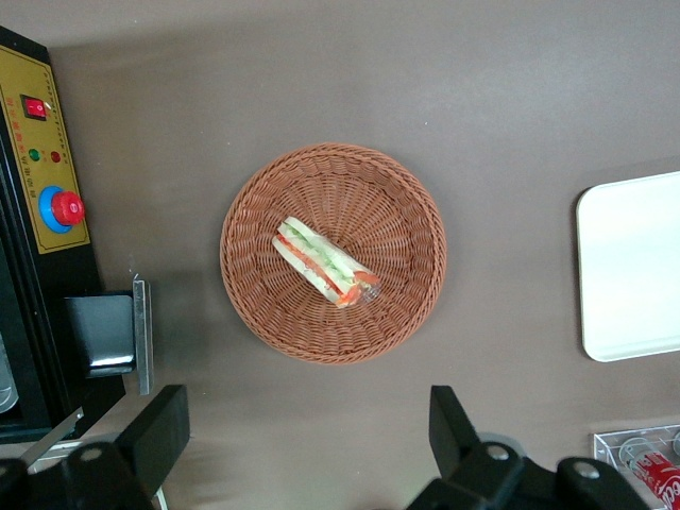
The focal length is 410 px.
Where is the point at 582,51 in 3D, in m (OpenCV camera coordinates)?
(0.310, -0.270, 0.529)

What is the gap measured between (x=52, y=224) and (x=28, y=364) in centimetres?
16.1

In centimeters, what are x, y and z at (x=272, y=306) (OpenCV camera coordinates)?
(-9.9, 6.5, 58.3)

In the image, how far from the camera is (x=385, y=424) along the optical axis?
0.648 meters

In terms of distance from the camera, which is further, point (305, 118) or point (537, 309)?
point (537, 309)

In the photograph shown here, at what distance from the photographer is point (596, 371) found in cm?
62.7

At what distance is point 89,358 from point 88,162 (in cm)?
26.5

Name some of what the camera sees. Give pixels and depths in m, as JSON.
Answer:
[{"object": "sandwich", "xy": [324, 261], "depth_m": 0.487}, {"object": "basket", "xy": [404, 201], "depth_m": 0.541}]

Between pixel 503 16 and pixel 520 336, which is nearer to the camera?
pixel 503 16

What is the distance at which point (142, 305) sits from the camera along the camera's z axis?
51.2cm

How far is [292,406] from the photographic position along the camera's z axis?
64.2 cm

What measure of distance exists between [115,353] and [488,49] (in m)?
0.628

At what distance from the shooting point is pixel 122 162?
56.2 centimetres

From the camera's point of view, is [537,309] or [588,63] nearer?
[588,63]

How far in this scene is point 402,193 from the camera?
53.2 cm

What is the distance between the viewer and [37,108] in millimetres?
488

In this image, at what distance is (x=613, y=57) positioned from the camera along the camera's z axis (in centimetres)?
53.1
